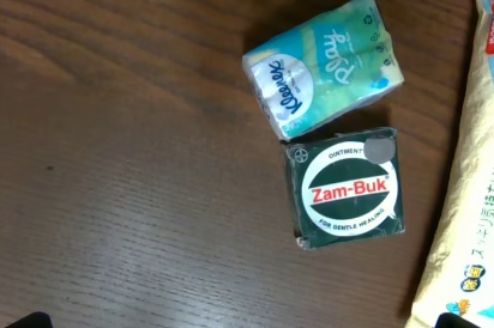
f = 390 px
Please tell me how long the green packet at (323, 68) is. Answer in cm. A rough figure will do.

8

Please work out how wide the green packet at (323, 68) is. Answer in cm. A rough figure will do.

5

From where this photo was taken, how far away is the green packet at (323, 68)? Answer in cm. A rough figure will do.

20

